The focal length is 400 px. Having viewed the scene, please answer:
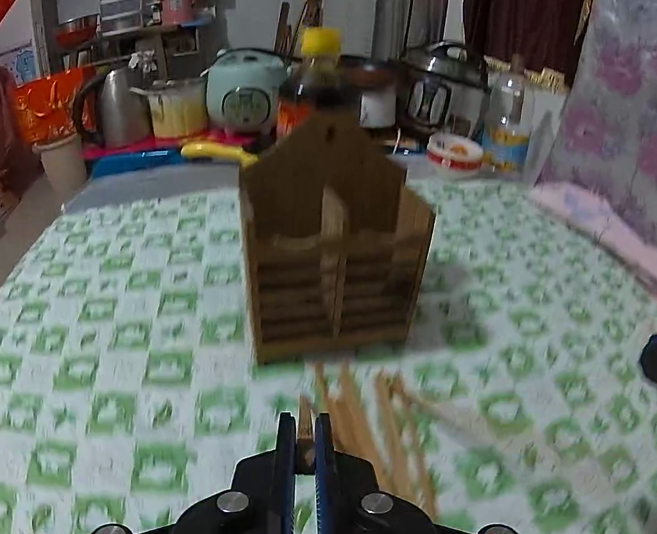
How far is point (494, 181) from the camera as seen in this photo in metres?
0.767

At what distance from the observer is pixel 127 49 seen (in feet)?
5.485

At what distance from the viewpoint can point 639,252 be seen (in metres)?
0.517

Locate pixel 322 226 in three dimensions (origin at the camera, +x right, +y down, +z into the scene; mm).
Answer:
(-5, -33, 324)

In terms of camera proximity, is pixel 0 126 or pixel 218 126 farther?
pixel 0 126

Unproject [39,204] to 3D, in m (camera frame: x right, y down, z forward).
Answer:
(-1.420, -0.371, 1.576)

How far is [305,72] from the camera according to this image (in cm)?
30.6

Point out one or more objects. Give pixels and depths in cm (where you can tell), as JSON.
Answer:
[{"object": "dark sauce bottle", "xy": [320, 82], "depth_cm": 30.2}, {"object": "kettle", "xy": [114, 105], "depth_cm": 84.6}, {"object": "wooden two-compartment utensil holder", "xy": [336, 268], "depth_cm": 29.7}, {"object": "clear bottle", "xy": [509, 127]}, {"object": "chopstick", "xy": [305, 436]}]

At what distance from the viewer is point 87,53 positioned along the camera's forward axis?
1699 millimetres

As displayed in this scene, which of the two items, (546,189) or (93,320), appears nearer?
(93,320)

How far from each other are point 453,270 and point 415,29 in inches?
67.24

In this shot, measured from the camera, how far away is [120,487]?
0.210 metres

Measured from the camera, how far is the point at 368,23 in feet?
6.410

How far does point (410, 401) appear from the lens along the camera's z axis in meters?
0.301

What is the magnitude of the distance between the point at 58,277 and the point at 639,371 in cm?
71.3

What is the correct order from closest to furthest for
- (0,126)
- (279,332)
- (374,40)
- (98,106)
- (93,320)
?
(279,332) → (93,320) → (98,106) → (0,126) → (374,40)

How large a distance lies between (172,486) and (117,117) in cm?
95.0

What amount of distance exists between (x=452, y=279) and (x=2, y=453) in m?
0.492
